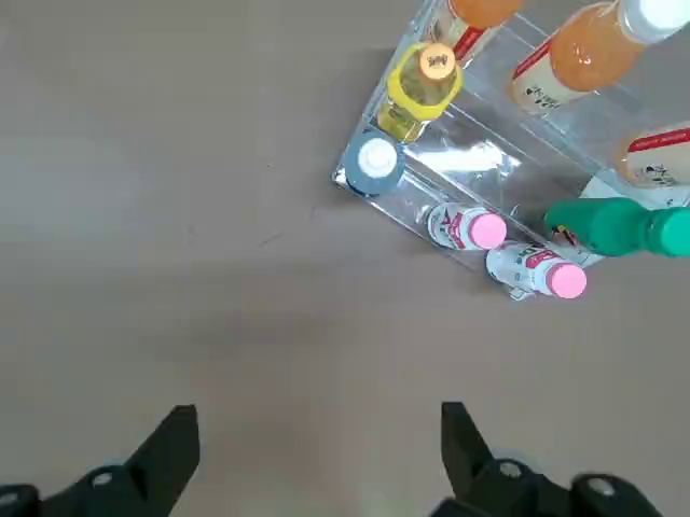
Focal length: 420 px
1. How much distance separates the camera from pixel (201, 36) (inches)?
24.3 in
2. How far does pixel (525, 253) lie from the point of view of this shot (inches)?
21.2 in
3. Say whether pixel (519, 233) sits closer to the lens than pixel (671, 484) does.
yep
